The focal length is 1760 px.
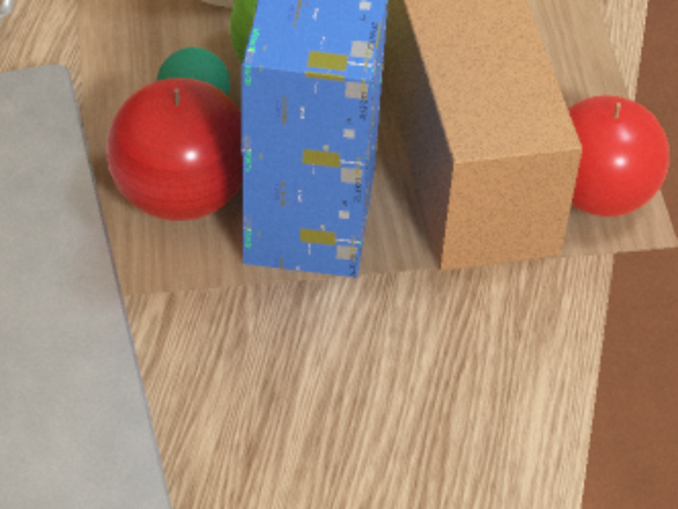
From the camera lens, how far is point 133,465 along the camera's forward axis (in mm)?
879

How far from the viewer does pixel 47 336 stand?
0.925 metres

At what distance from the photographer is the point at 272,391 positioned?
923mm

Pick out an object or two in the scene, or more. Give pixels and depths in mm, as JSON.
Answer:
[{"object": "box", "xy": [476, 105], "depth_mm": 930}]

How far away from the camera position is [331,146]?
0.888 m
